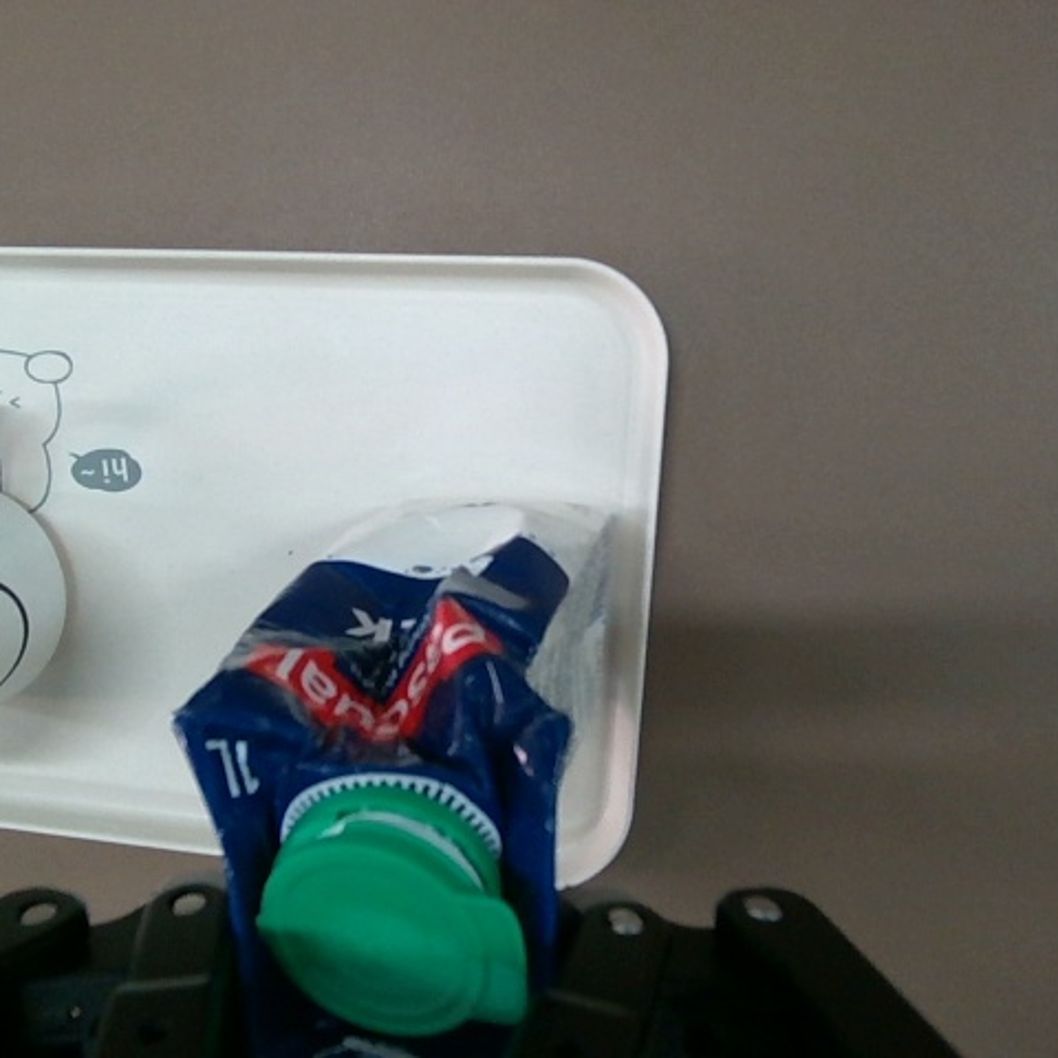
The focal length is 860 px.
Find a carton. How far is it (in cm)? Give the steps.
Location: (402, 752)
Edge pixels: (197, 781), (560, 781)
Span in pixels = 560 - 197 = 363 px
Actual span: about 4.5 cm
Distance = focal length * actual span / span in pixels = 860 * 4.5 / 363 = 10.7 cm
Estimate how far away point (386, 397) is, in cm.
30.5
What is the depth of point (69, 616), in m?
0.331
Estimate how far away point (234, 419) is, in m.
0.314
